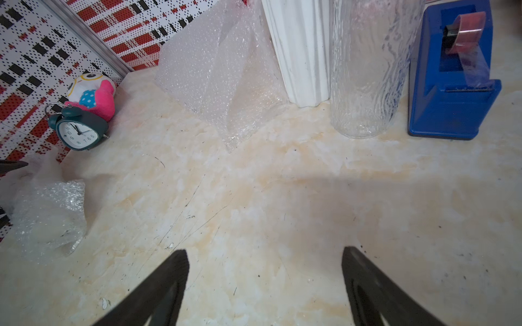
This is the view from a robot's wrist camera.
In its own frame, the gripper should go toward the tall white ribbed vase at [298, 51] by 4.5 cm right and 10.1 cm up.
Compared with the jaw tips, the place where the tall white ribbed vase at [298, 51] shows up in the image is higher.
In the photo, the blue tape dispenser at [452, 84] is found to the right of the gripper.
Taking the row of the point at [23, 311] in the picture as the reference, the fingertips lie above it.
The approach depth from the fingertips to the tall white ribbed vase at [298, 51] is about 20.6 cm.
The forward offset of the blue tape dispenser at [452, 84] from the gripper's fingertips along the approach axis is 13.0 cm.
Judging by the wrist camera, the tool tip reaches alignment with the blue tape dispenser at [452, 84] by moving up.
